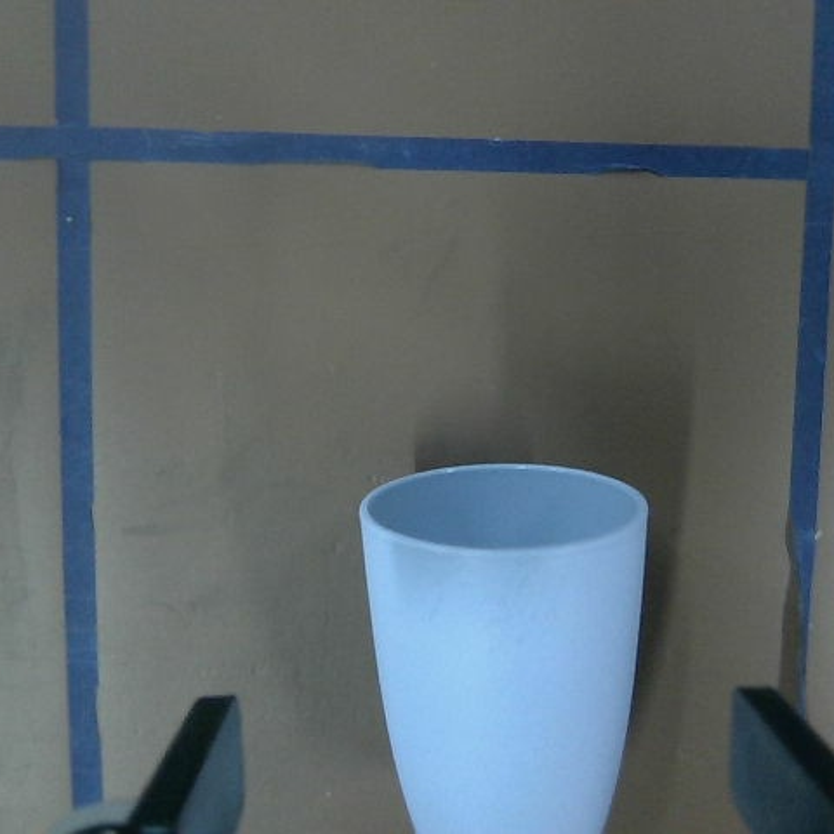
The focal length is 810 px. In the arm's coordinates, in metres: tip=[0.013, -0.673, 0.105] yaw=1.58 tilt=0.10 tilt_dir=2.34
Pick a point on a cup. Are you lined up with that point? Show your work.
Cup: at (508, 565)
Spot straight below the gripper: (456, 642)
Offset right in the image ≈ 0.012 m
Offset up in the image ≈ 0.021 m
Image right, in the arm's axes = (cos(yaw), sin(yaw)) = (cos(1.58), sin(1.58)) = (-0.009, 1.000)
Image up, in the arm's axes = (-sin(yaw), cos(yaw)) = (-1.000, -0.009)
Move = offset right × image right + offset up × image up = 0.012 × (-0.009, 1.000) + 0.021 × (-1.000, -0.009) = (-0.021, 0.012) m
Goal = tip + move = (0.013, -0.673) + (-0.021, 0.012) = (-0.008, -0.661) m
Length of the move = √((-0.021)² + 0.012²) = 0.024 m
Lined up (within 0.02 m)? 0.024 ≥ 0.02, so no
